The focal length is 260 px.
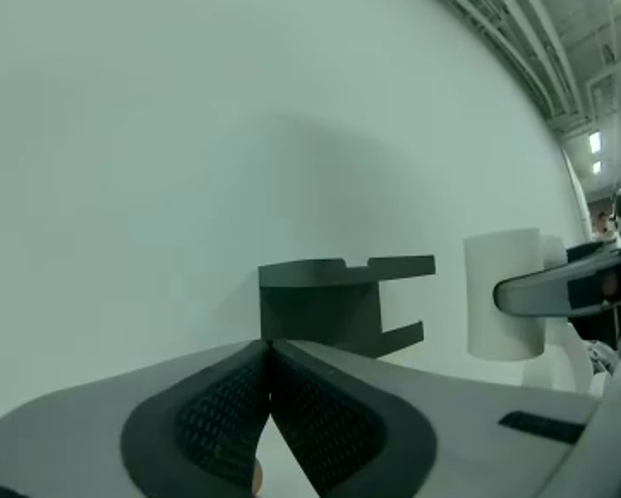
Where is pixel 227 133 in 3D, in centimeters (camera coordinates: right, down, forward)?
(-8.9, -12.7, 25.5)

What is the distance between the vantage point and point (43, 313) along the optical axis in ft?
0.498

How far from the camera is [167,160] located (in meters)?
0.220

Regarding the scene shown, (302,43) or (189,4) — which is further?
(302,43)

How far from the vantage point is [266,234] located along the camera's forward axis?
0.888 feet

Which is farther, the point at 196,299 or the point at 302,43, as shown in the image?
the point at 302,43

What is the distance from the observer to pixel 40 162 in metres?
0.153

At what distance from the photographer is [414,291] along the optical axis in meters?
0.387

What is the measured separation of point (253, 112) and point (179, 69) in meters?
0.103

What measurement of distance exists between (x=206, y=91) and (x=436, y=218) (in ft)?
1.341

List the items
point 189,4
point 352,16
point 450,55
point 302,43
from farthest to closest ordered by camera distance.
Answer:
1. point 450,55
2. point 352,16
3. point 302,43
4. point 189,4

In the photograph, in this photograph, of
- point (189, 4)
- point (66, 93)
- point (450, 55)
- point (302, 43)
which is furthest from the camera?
point (450, 55)

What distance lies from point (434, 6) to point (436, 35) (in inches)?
11.05

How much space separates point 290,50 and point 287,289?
0.336 m

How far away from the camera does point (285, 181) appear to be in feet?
0.945

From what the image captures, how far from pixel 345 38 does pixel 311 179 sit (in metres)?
0.315

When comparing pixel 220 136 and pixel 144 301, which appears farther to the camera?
pixel 220 136

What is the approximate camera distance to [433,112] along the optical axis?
19.45 inches

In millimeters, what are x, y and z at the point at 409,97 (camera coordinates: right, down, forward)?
(205, -292, 455)

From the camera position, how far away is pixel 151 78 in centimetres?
21.2

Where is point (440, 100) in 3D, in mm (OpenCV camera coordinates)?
(312, -331, 524)

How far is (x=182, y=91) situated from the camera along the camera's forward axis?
0.231m

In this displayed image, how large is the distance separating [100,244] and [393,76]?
0.551 meters
